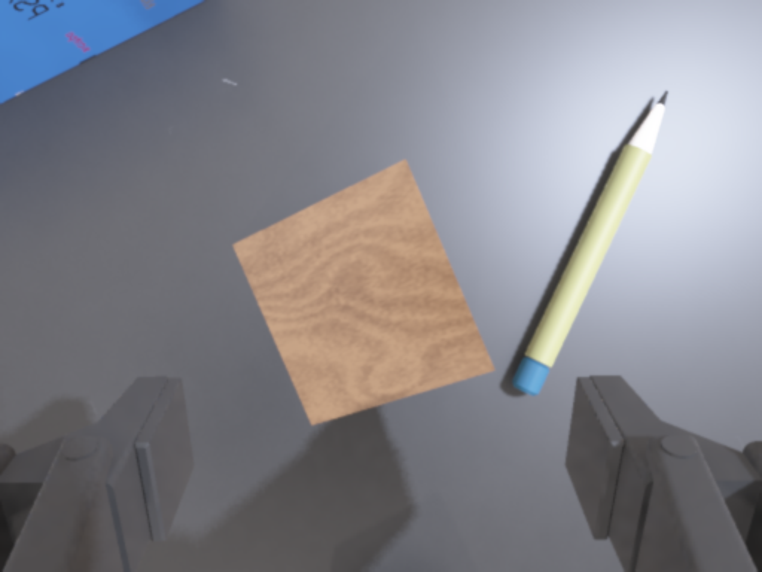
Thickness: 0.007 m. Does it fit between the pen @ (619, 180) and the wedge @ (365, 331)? Yes.
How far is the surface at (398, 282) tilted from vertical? 58°.
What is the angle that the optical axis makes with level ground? 85°.
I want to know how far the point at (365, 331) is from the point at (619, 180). 0.078 m.
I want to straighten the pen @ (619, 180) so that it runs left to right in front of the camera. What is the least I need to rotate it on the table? 64°.
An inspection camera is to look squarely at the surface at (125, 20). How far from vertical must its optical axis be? 90°.
